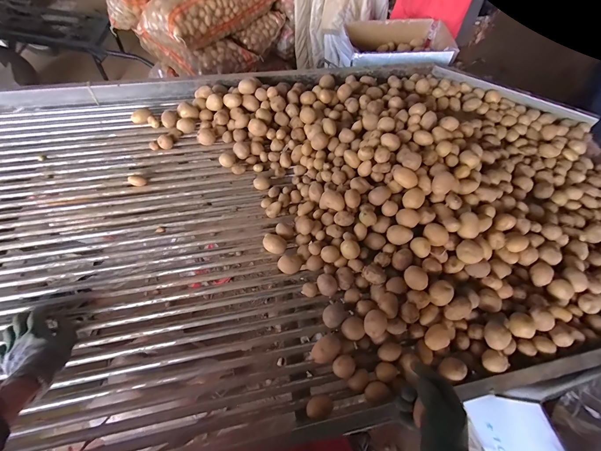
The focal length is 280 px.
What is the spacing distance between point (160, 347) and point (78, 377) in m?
0.140

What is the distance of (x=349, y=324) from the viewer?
0.554 m

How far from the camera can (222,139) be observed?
31.73 inches

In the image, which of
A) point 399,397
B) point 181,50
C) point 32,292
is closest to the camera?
point 399,397

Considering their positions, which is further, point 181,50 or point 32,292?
point 181,50

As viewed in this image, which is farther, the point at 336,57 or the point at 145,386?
the point at 336,57

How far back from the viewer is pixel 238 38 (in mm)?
1461

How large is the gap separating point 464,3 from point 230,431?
1587 mm

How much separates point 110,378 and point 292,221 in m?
0.477

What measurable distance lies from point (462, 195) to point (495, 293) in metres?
0.227

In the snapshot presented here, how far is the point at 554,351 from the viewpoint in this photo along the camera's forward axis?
53.4 centimetres

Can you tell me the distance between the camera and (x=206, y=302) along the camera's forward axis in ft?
1.932

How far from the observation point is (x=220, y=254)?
2.111 feet

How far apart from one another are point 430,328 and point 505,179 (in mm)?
464

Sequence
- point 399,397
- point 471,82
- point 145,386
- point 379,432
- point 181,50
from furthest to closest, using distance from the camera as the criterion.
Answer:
point 181,50, point 379,432, point 471,82, point 145,386, point 399,397

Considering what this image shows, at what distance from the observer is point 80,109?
88.0 cm

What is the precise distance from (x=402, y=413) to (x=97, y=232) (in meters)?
0.735

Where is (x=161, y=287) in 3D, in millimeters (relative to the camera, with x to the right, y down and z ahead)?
(-303, 135, 600)

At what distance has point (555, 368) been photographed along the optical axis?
508 millimetres

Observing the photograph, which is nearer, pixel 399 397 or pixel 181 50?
pixel 399 397

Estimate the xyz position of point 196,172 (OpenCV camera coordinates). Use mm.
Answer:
(-289, -146, 765)

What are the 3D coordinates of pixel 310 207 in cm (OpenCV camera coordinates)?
(2.4, -4.5, 68.3)

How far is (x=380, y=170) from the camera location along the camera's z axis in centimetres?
64.8
